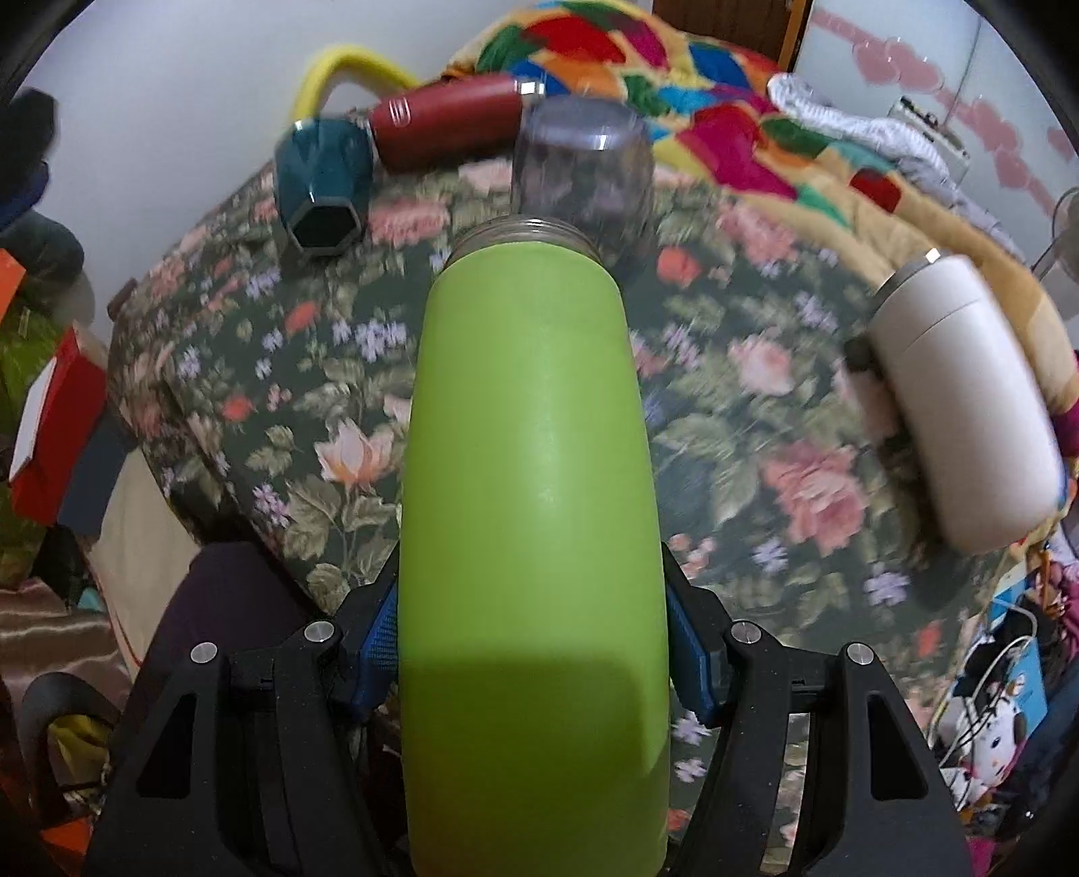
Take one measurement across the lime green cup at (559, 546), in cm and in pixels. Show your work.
Physical span ≈ 5.3 cm
Edge pixels: (400, 548), (659, 545)
Span in the image = √((659 - 400)² + (548 - 545)²) = 259 px
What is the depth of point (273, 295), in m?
0.216
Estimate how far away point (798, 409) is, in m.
0.167
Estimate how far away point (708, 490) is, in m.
0.157
